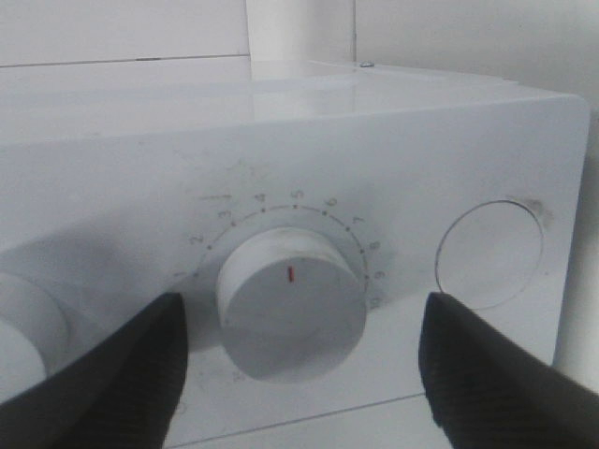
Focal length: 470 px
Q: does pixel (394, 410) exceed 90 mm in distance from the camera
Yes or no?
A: Yes
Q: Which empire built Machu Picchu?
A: Machu Picchu was built by the Inca Empire.
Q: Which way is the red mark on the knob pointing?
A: Straight up
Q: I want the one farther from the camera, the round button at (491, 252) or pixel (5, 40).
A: Pixel (5, 40) is further away.
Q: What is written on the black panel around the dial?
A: The panel is white, with small numbers
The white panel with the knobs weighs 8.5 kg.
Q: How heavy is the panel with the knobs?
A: 8.5 kg
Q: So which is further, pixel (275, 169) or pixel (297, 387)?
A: Pixel (297, 387) sits farther back.
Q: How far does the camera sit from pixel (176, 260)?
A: Approximately 119 mm.
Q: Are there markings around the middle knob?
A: Yes, small numbers and marks curve around the top of the knob.
